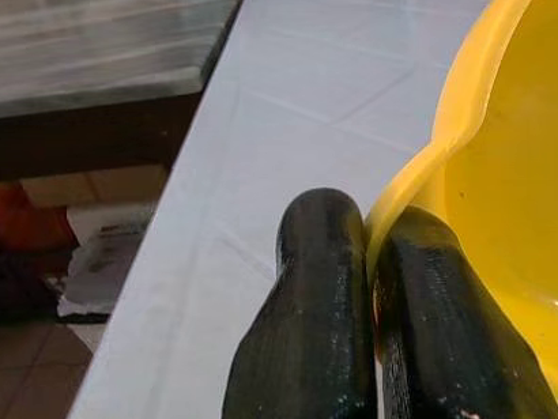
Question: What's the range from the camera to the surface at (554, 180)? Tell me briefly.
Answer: The camera is separated from the surface at (554, 180) by 13.7 cm.

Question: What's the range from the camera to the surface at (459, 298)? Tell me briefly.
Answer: The camera is separated from the surface at (459, 298) by 6.7 cm.

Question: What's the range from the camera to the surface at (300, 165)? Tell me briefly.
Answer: The camera is separated from the surface at (300, 165) by 29.8 cm.

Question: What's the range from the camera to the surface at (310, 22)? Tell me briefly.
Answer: The camera is separated from the surface at (310, 22) by 53.1 cm.

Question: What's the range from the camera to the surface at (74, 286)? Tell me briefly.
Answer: The camera is separated from the surface at (74, 286) by 99.0 cm.

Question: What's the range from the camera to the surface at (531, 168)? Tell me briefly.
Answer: The camera is separated from the surface at (531, 168) by 13.6 cm.

